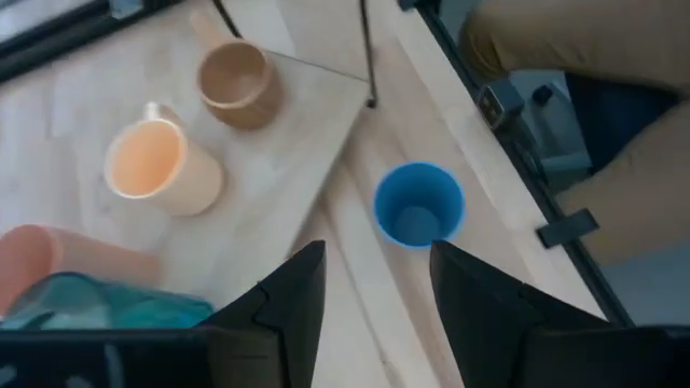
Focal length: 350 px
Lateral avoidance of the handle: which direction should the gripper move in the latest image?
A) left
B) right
B) right
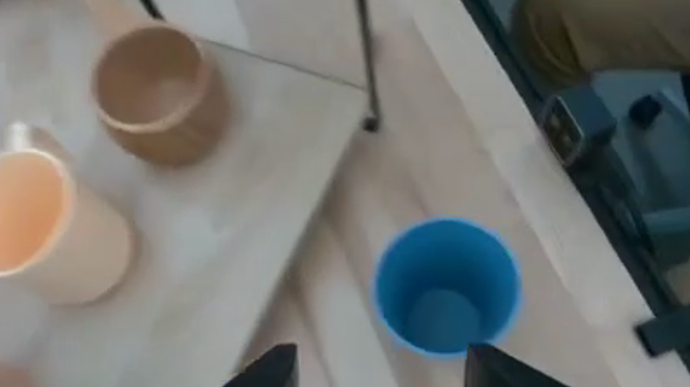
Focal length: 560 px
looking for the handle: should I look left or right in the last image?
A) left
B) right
A) left
